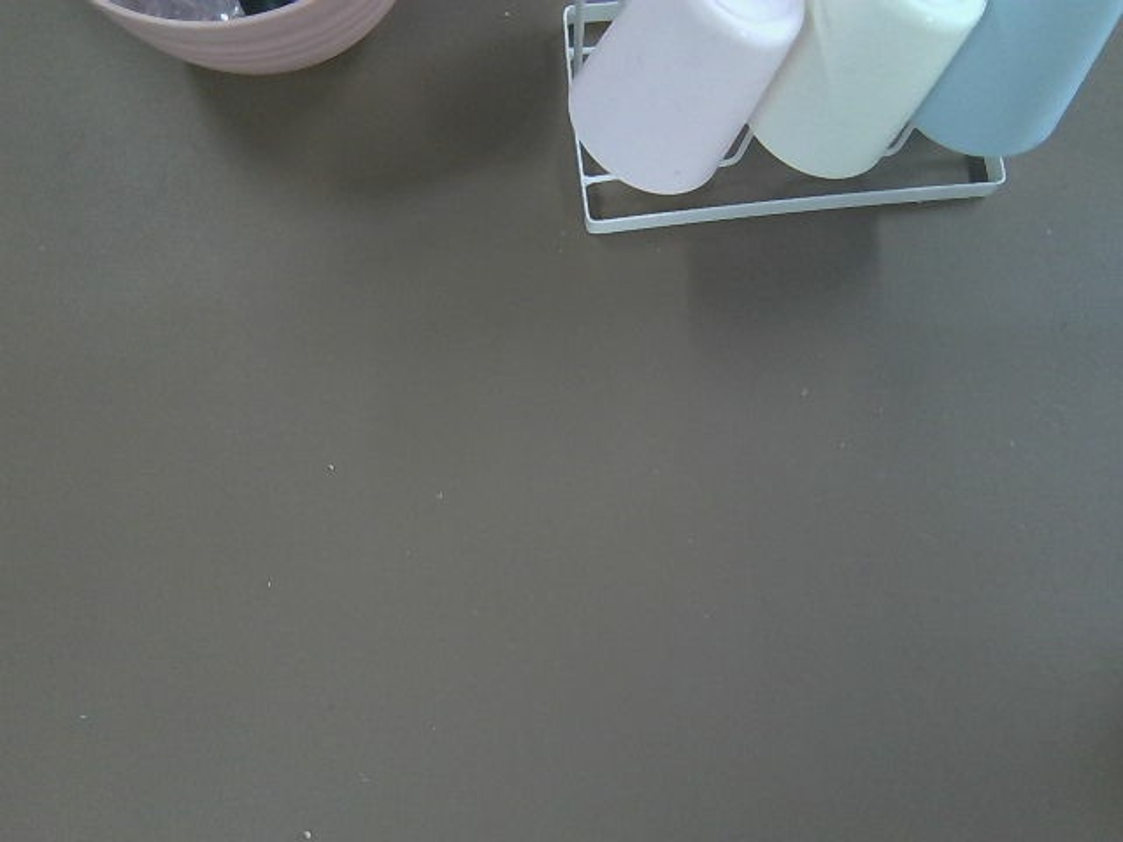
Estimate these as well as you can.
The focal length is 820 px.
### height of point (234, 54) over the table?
2.3 inches.

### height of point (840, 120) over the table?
4.5 inches.

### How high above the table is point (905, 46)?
5.9 inches.

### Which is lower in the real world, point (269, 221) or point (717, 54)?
Point (269, 221).

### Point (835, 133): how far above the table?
4.3 inches.

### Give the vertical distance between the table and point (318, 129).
0.0 inches.

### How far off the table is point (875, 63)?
5.5 inches.

